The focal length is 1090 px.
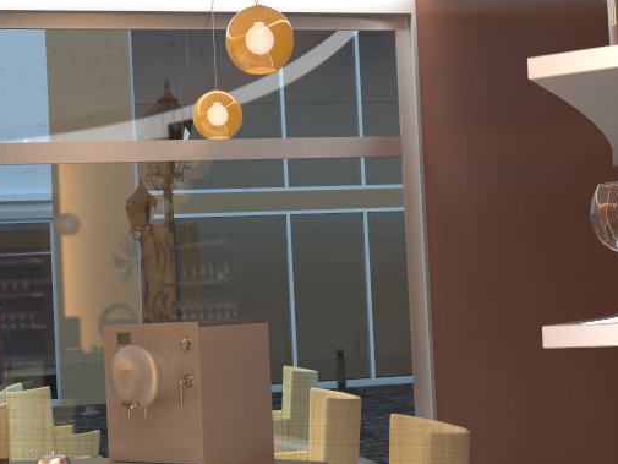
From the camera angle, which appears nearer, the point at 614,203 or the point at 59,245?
the point at 614,203

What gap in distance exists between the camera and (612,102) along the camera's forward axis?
1939 millimetres

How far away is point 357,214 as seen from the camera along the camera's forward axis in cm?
764

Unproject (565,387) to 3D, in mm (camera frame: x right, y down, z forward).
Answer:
(1247, 754, 5202)

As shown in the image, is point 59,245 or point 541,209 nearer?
point 541,209

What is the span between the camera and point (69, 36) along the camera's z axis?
7.36 metres

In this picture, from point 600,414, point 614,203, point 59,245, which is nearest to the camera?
point 614,203

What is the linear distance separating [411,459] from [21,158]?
403 cm

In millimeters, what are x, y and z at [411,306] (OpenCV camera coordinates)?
(728, 529, 7646)

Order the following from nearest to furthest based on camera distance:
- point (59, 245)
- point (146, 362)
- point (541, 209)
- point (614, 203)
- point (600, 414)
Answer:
1. point (614, 203)
2. point (146, 362)
3. point (600, 414)
4. point (541, 209)
5. point (59, 245)

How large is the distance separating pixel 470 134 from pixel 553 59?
502 centimetres

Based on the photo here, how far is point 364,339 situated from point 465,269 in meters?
1.09

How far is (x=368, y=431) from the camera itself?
7.53 meters

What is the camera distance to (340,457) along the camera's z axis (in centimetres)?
532

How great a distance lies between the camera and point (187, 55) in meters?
7.50

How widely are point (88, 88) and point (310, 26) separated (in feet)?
5.21

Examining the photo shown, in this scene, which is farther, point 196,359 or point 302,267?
point 302,267

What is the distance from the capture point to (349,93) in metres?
7.69

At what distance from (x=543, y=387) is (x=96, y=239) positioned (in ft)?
10.7

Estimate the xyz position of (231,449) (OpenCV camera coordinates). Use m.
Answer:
(-0.16, 0.47, 2.31)

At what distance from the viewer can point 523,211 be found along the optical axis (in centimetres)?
578

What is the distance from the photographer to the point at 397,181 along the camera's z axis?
771 centimetres

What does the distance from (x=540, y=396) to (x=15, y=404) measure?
3.48m
